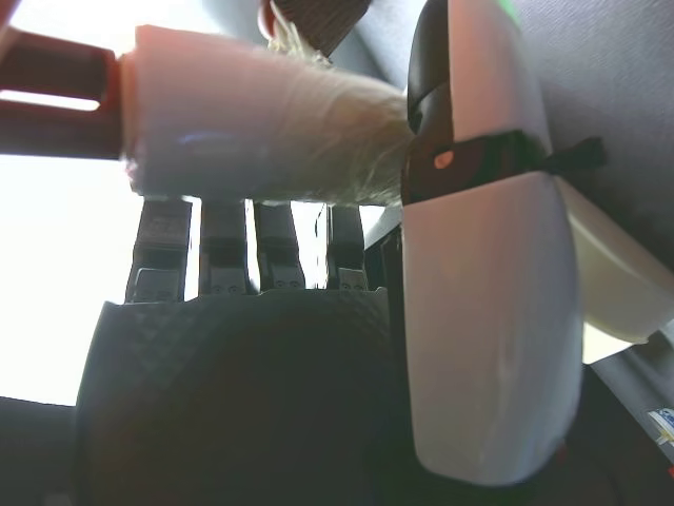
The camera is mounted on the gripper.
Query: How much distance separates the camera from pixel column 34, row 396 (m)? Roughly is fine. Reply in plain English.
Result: Somewhere near 0.61 m.
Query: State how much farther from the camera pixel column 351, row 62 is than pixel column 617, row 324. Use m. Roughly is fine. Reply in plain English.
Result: 0.29 m more distance.
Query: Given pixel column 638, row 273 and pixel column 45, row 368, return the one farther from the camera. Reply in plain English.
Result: Farther: pixel column 45, row 368
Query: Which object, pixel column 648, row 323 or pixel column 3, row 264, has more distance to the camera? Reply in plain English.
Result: It would be pixel column 3, row 264.
